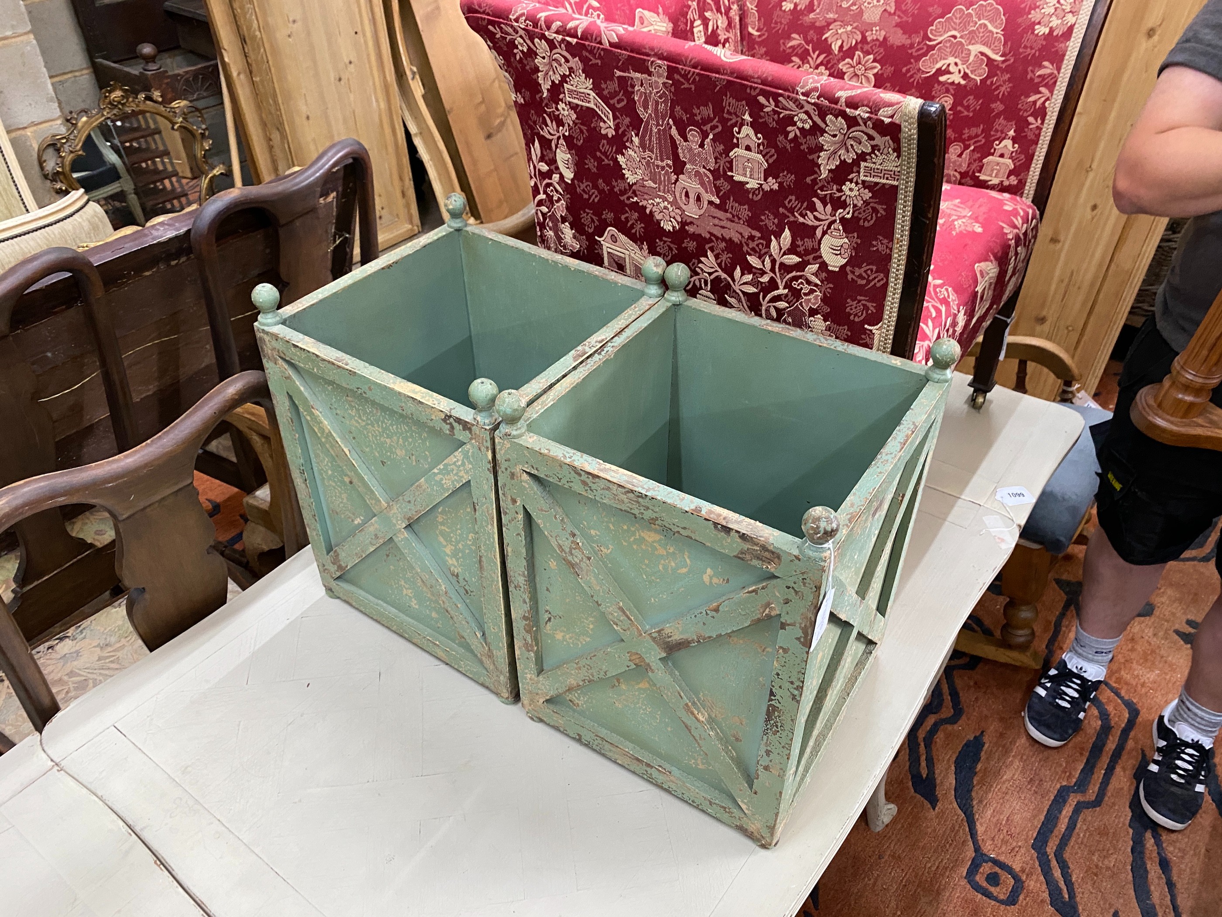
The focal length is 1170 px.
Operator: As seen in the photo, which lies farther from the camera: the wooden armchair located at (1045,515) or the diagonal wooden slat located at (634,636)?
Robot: the wooden armchair
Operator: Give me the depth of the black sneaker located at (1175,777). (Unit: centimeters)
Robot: 197 centimeters
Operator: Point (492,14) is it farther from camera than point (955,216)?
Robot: no
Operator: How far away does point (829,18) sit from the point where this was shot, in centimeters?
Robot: 207 centimeters
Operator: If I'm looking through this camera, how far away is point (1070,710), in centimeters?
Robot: 208 centimeters
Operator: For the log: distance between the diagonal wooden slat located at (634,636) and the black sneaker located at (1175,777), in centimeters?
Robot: 118 centimeters
